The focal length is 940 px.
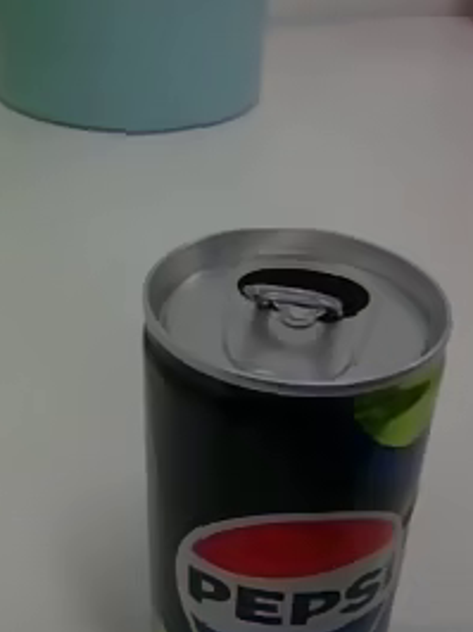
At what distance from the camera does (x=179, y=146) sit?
501 millimetres

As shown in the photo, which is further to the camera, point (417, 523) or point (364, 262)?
point (417, 523)

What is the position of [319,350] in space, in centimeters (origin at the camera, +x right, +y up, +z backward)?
(1.4, -0.6, -15.3)

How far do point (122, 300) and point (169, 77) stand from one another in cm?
18.0

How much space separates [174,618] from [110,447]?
0.112 m

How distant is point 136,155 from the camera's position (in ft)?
1.603

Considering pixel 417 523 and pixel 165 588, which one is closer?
pixel 165 588

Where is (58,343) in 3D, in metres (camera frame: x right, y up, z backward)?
(-0.062, -0.011, -0.336)

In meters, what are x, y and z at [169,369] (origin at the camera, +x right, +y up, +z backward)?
(-0.010, -0.009, -0.150)

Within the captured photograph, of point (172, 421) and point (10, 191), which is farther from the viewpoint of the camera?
point (10, 191)

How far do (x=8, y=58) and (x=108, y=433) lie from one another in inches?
11.51

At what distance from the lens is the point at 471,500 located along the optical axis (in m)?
0.269

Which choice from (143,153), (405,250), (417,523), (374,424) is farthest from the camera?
(143,153)

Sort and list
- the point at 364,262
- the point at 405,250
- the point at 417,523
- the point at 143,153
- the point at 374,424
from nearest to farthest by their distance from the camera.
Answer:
the point at 374,424 < the point at 364,262 < the point at 417,523 < the point at 405,250 < the point at 143,153

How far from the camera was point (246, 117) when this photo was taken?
543 mm

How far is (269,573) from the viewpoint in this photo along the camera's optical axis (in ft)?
0.521

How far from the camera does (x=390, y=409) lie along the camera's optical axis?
0.146 m

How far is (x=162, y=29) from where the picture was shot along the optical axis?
1.608 feet

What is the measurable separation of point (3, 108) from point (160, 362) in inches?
16.28

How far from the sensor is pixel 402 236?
0.422 m

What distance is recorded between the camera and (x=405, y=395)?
5.77 inches

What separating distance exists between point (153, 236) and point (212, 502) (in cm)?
26.6

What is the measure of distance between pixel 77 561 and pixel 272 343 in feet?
0.388
